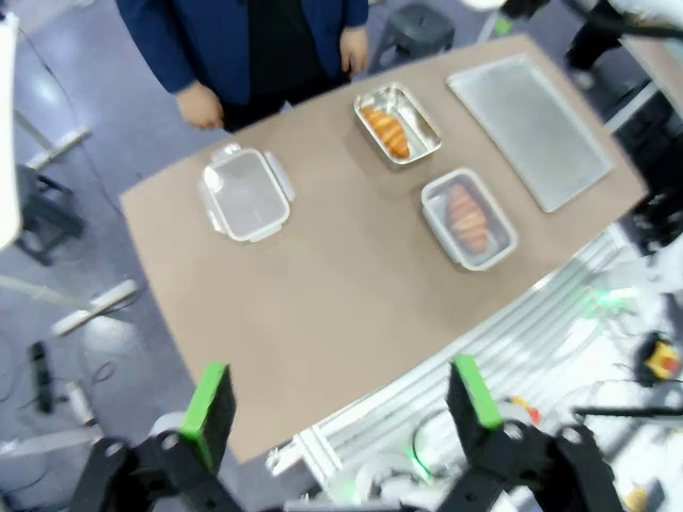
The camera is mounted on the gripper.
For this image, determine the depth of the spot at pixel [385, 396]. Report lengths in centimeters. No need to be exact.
about 80 cm
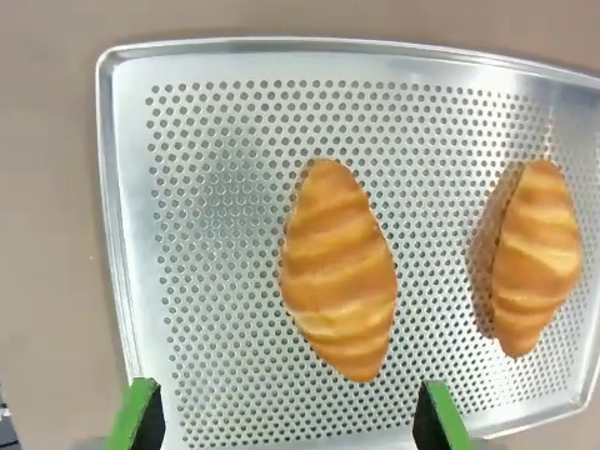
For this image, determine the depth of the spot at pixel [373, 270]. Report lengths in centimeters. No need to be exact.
about 25 cm
